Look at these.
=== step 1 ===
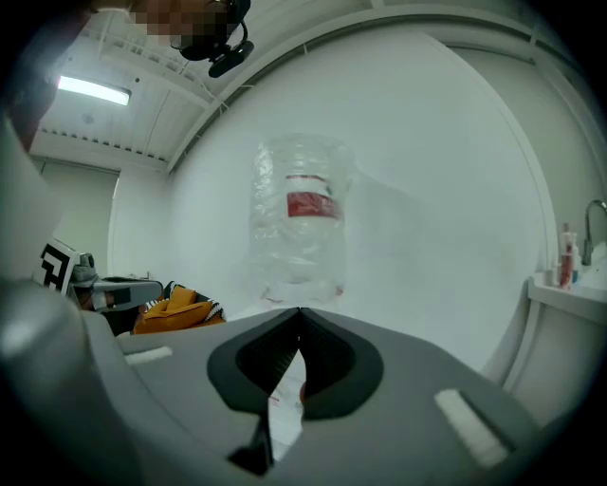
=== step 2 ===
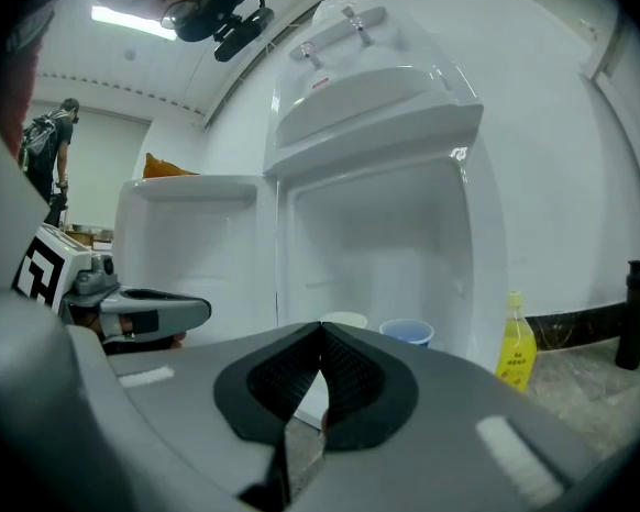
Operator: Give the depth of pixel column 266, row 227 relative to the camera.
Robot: roughly 9.4 inches
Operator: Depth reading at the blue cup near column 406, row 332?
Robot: roughly 8.5 inches
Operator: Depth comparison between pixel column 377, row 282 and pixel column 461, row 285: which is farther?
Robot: pixel column 377, row 282
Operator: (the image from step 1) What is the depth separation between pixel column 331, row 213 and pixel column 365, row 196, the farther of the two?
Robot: roughly 6.8 inches
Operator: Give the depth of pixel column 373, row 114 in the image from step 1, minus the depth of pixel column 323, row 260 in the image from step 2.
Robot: 7.9 inches
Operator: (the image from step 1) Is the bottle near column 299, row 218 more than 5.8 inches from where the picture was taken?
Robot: yep
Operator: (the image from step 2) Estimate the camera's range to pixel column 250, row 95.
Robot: roughly 50.9 inches
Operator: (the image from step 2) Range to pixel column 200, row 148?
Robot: roughly 94.5 inches
